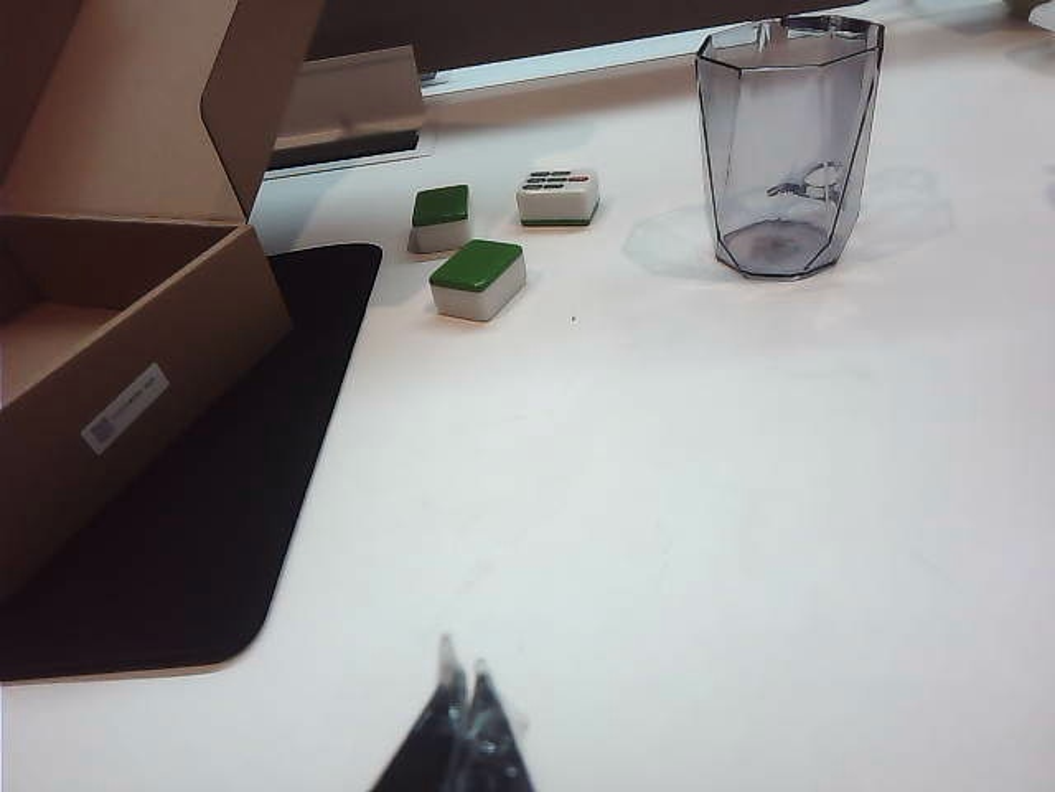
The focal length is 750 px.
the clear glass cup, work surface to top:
104mm
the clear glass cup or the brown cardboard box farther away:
The brown cardboard box
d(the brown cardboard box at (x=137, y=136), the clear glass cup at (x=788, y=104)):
339mm
